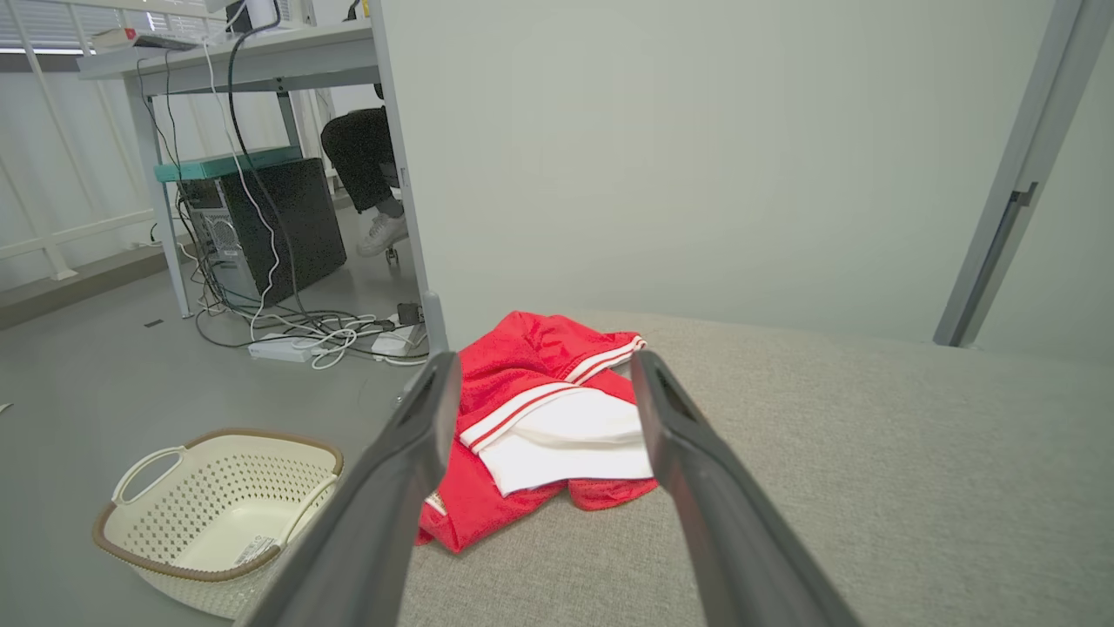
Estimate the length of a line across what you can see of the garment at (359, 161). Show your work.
Actual span ~ 35.2 cm
Opposite edges: (351, 112), (367, 208)
Span in pixels = sqrt((367 - 351)**2 + (208 - 112)**2) = 97 px
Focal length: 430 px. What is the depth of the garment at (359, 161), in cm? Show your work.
Distance from the camera = focal length * actual span / span in pixels = 430 * 35.2 / 97 = 156.0 cm
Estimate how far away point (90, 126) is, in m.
1.456
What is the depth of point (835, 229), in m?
0.664
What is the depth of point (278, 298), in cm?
155.4
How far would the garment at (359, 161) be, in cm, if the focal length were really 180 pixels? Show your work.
Distance from the camera = focal length * actual span / span in pixels = 180 * 35.2 / 97 = 65.3 cm
